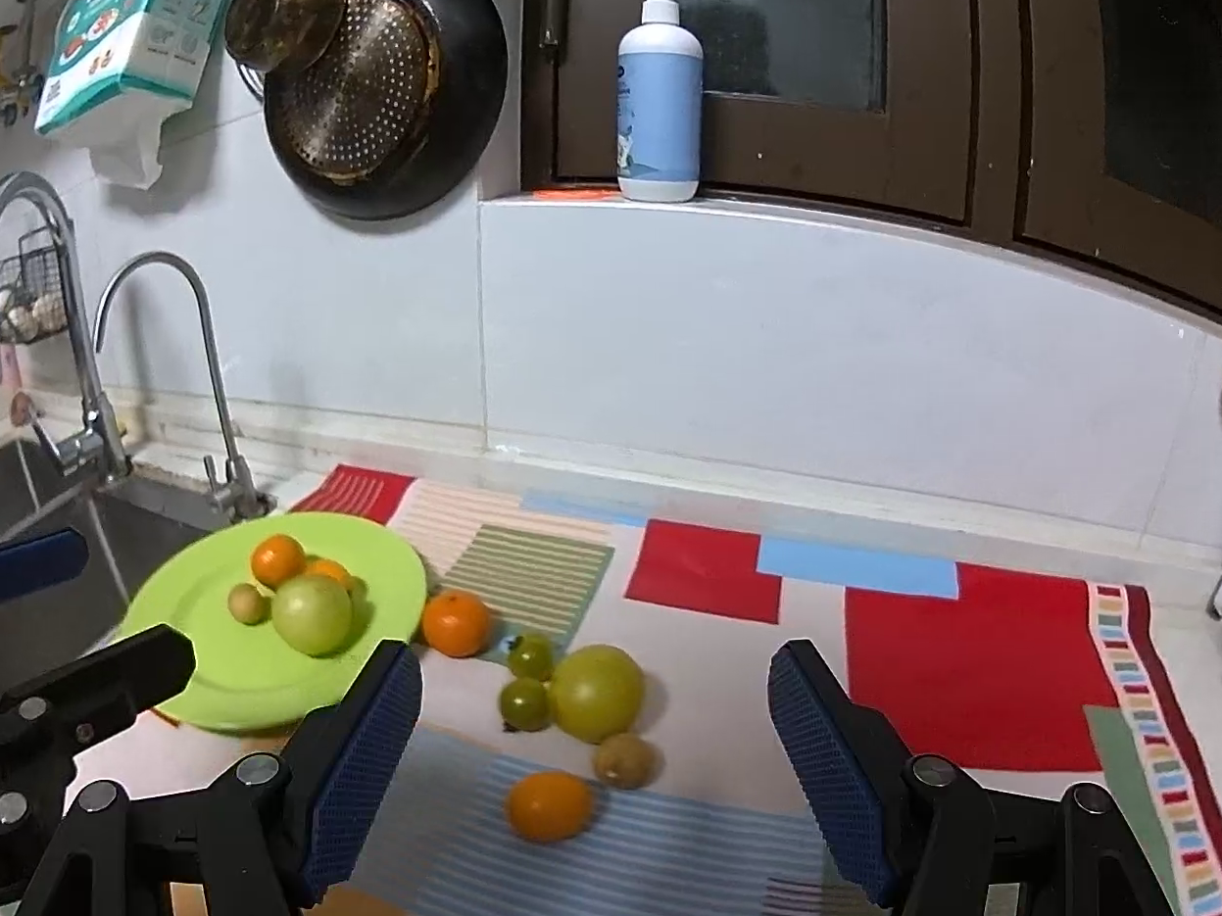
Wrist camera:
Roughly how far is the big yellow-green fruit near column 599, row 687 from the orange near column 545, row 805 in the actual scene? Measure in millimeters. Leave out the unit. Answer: 65
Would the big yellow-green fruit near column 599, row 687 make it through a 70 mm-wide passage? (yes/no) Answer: Yes.
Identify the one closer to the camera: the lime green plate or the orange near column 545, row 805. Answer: orange
